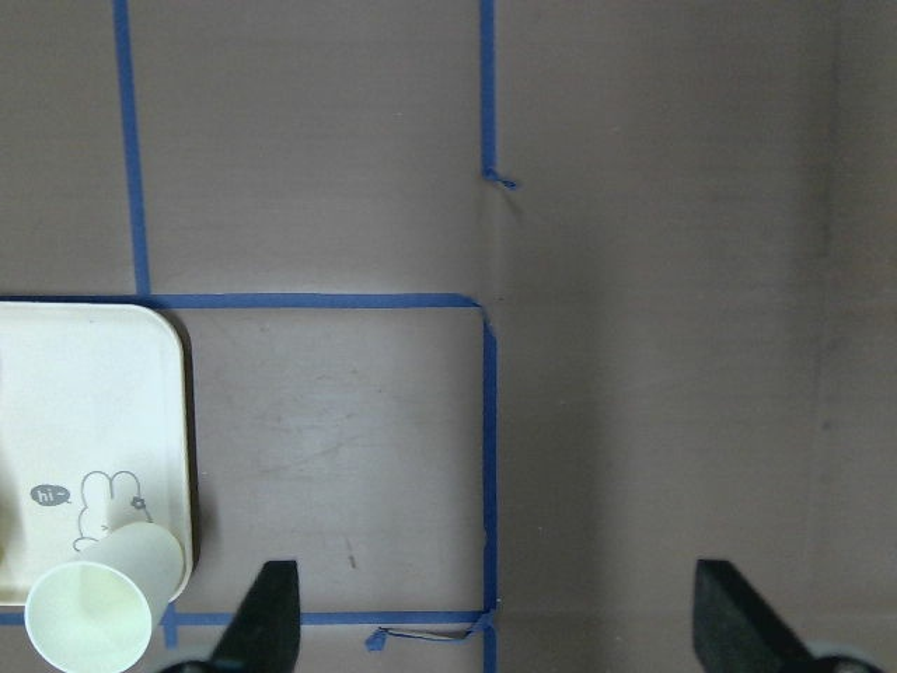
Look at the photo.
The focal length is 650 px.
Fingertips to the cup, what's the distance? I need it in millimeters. The Euclidean distance from the gripper fingertips to the cup is 342 mm.
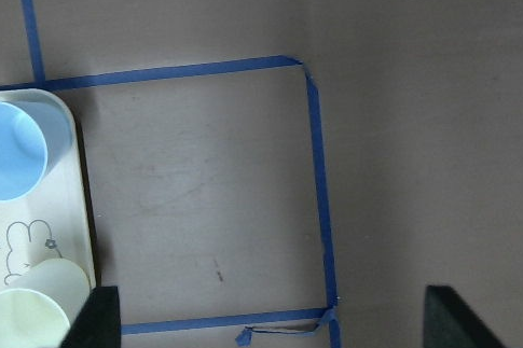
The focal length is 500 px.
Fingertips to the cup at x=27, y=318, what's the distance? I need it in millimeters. The Euclidean distance from the gripper fingertips to the cup at x=27, y=318 is 376 mm.
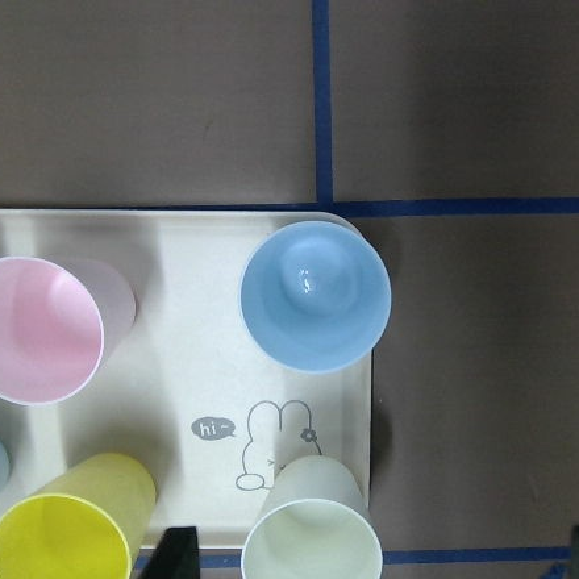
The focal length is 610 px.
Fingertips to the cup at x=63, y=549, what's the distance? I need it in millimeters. The Euclidean distance from the gripper fingertips to the cup at x=63, y=549 is 288 mm.
